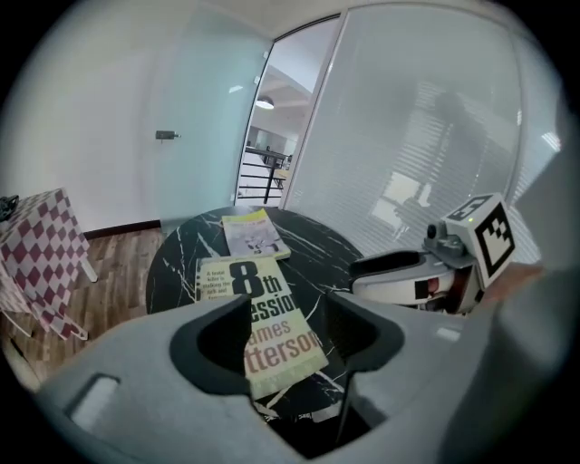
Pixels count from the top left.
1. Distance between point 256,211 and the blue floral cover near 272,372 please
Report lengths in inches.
Blue floral cover not visible.
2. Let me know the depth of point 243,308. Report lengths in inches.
3.0 inches.
